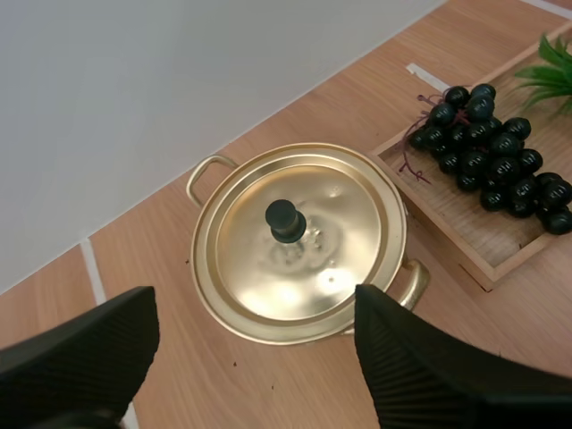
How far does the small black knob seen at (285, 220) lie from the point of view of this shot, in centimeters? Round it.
Around 25 centimeters.
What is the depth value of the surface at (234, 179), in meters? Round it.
Roughly 0.31 meters from the viewpoint.
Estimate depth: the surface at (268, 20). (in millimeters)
Looks like 354 millimeters.
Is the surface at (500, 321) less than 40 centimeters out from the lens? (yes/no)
Yes
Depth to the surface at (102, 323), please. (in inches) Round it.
3 inches.
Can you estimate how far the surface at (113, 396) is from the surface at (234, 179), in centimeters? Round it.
Estimated: 24 centimeters.
